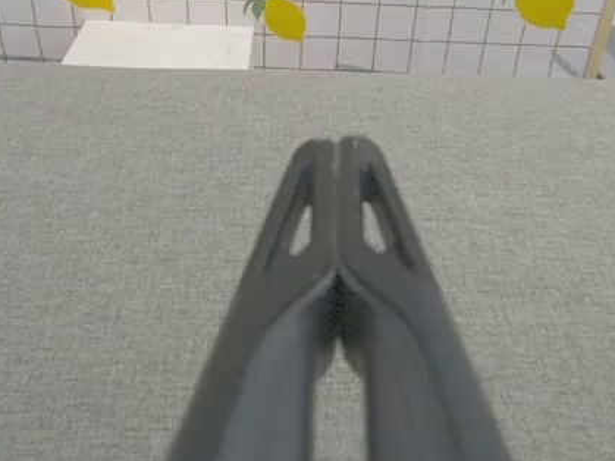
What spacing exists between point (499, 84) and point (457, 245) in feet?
0.495

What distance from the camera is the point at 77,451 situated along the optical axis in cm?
23.3

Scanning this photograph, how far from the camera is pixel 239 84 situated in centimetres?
40.6

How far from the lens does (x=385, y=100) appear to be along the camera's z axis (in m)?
0.398

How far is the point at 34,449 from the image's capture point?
23.3 centimetres

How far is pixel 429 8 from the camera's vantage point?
2.947 feet

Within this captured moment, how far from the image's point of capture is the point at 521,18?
2.983 ft

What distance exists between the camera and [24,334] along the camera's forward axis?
0.266 metres

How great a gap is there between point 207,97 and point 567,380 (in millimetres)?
237

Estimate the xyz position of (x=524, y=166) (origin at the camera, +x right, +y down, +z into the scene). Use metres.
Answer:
(0.105, -0.031, 0.349)

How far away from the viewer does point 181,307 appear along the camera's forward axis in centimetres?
27.6

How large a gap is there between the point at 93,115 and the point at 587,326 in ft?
0.851

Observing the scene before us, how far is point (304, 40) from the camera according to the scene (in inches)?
36.51

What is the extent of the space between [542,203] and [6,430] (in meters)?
0.233

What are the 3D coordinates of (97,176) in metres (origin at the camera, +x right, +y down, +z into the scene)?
(-0.098, -0.025, 0.335)

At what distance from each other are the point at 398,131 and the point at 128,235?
5.86 inches

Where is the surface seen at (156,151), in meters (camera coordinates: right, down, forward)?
(-0.075, -0.039, 0.351)
